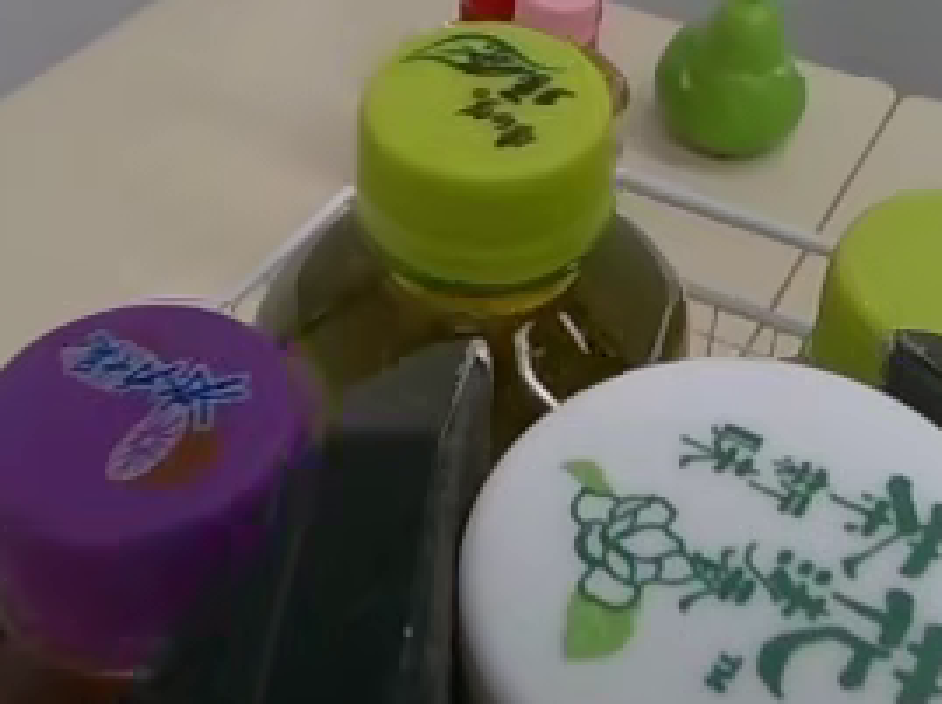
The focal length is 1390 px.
width of the bottle cap at (485, 124) in scene = 3.0 cm
the purple cap at (127, 453) distance from the green-capped bottle at (485, 229) = 5.3 cm
the purple cap at (127, 453) camera range = 12.5 cm
